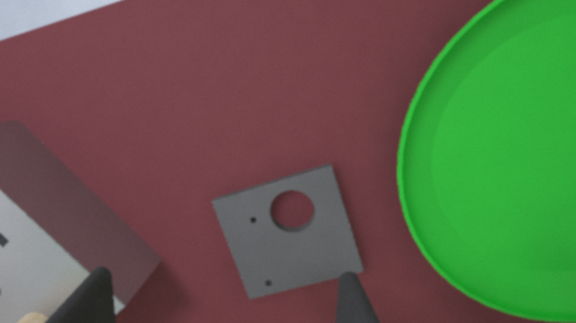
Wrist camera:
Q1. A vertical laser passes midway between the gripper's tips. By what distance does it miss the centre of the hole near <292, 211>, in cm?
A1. 2.4

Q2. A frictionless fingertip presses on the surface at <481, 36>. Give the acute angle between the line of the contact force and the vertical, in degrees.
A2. 27

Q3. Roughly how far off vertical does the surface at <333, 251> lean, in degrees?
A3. 90

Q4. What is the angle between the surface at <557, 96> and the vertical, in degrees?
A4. 90

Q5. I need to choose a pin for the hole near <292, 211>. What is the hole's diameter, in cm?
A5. 2.9

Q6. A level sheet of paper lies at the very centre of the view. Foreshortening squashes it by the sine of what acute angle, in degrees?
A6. 78

